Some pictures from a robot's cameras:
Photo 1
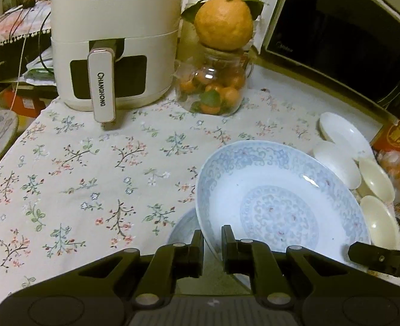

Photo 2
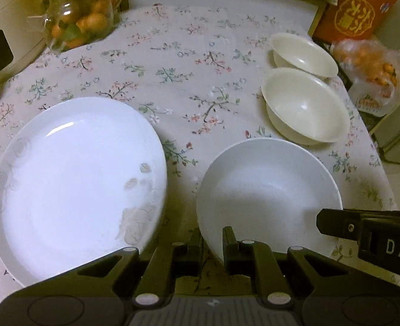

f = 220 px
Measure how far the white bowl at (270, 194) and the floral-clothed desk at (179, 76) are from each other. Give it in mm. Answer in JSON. {"result_mm": 179}
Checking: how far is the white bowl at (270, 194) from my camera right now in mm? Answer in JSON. {"result_mm": 179}
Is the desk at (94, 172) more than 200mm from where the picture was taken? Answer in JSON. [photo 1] {"result": true}
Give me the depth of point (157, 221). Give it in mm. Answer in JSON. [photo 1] {"result_mm": 242}
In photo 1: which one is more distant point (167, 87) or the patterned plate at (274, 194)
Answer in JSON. {"result": "point (167, 87)"}
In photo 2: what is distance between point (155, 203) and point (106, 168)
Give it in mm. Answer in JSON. {"result_mm": 63}
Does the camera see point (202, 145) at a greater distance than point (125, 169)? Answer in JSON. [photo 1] {"result": true}
